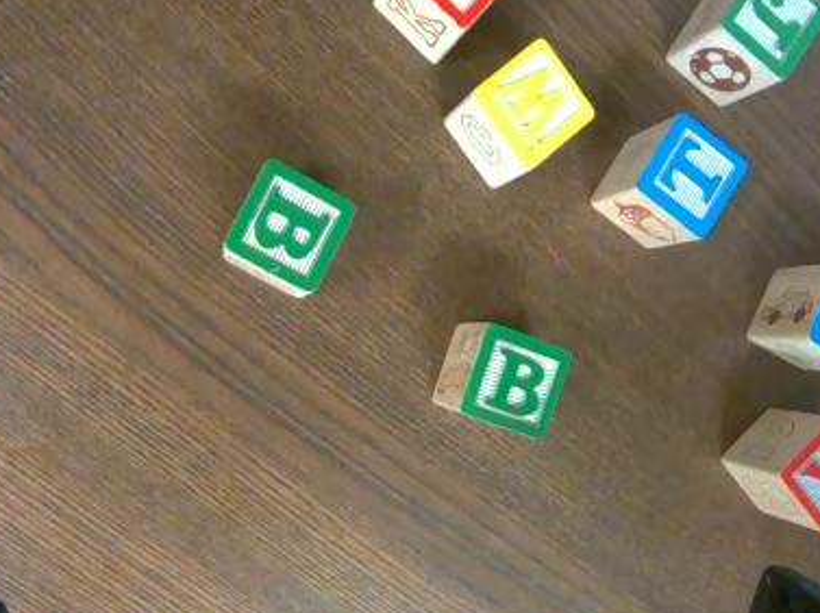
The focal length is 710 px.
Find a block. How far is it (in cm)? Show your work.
Location: (525, 111)
Edges: (468, 158), (570, 77)
Apparent size = sqrt((570 - 468)^2 + (158 - 77)^2) = 130 px
Physical size: about 4.0 cm
Distance from the camera = focal length * physical size / apparent size = 710 * 4.0 / 130 = 21.8 cm
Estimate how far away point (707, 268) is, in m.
0.26
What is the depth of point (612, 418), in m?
0.26
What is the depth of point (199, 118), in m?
0.23
